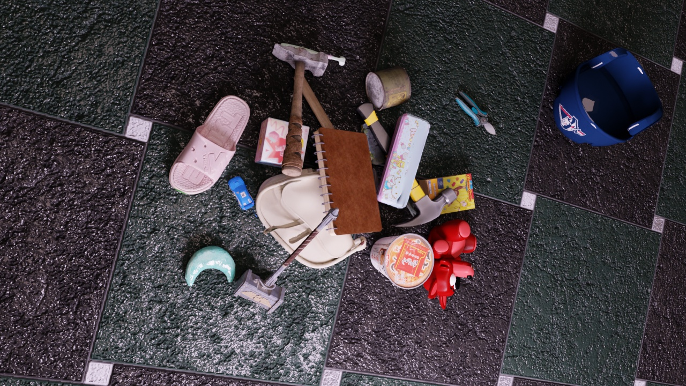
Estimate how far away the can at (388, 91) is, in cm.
115.0
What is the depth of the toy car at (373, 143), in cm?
117.0
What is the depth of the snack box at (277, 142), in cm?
107.0
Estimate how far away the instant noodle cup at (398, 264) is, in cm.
114.4
